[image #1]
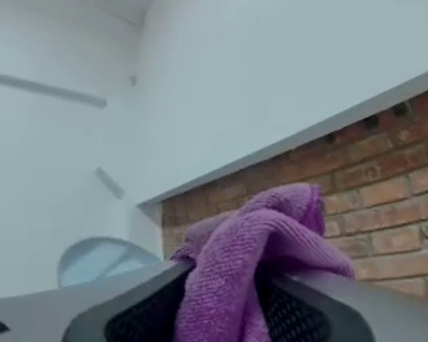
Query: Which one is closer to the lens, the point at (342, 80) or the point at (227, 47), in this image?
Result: The point at (342, 80) is the nearer one.
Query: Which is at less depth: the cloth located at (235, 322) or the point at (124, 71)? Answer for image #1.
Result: The cloth located at (235, 322).
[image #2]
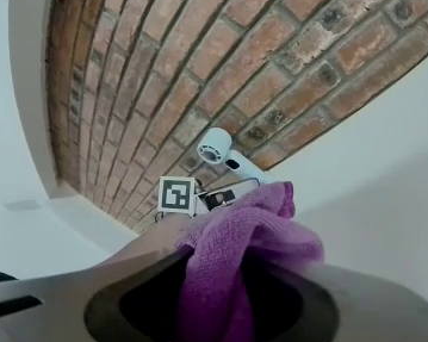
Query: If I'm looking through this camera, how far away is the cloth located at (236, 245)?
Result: The camera is 9.0 centimetres from the cloth located at (236, 245).
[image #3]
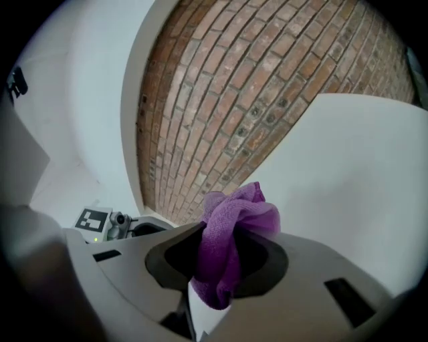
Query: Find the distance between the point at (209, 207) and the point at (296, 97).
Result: Around 45.6 centimetres, point to point.
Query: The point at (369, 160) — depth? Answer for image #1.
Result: That's 47.6 centimetres.
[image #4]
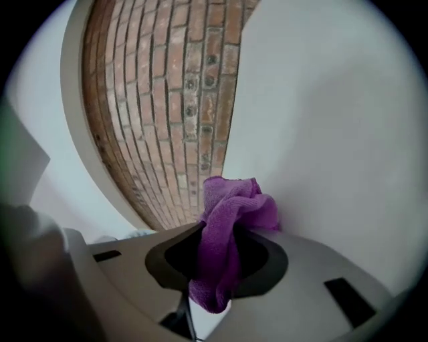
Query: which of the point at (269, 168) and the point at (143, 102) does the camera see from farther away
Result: The point at (143, 102) is deeper.
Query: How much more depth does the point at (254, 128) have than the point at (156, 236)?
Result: Around 13.8 centimetres deeper.
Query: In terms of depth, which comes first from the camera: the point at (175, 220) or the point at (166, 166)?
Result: Looks like the point at (166, 166).
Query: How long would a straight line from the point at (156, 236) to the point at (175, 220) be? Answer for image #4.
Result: About 92.2 centimetres apart.
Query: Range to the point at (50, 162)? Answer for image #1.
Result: That's 107.6 centimetres.
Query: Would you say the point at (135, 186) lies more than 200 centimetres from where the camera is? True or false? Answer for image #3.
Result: False.
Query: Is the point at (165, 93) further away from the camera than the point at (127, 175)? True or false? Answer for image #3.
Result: False.
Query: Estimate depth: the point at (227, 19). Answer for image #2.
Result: About 23.7 centimetres from the camera.
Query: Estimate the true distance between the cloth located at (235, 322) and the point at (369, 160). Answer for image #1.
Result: Approximately 54.6 centimetres.
